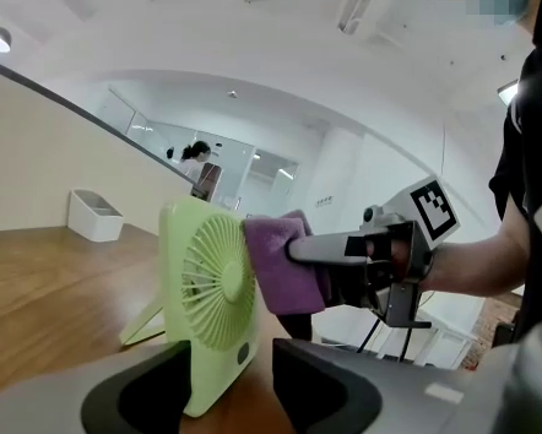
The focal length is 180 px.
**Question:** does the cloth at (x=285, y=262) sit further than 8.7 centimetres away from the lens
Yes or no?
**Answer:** Yes.

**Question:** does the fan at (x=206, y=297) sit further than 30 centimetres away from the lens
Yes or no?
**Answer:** No.

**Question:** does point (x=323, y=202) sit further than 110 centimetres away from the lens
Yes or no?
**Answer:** Yes.

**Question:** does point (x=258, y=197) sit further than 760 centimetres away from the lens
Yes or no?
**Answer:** No.

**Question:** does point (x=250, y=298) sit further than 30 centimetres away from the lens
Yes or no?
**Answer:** No.

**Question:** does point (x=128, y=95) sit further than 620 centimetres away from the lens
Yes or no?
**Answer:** No.

